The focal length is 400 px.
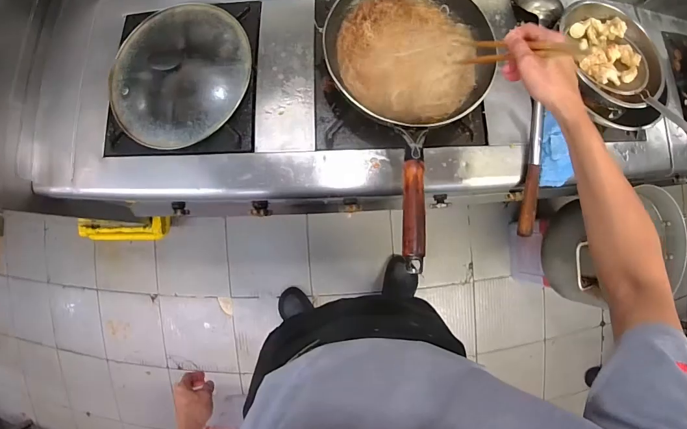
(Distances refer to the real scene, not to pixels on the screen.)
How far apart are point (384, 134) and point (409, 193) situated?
178 millimetres

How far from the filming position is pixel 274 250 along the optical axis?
140.9 cm

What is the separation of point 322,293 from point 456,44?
1.000m

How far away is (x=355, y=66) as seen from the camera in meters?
0.628

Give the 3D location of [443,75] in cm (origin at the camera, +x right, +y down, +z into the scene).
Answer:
(16.5, -22.9, 61.9)

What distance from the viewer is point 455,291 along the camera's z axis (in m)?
1.412

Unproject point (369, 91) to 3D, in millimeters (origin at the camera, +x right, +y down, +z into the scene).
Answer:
(41, -198, 623)

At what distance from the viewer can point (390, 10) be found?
62.8 cm

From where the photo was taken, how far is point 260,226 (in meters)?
1.420

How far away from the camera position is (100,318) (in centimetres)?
132.7

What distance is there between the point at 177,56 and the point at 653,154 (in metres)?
0.995

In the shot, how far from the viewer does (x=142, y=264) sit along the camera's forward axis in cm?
137.4

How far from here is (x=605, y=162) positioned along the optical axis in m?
0.359

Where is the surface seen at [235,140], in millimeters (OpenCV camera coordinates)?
(-183, -120, 647)

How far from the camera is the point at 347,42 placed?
62.3 cm
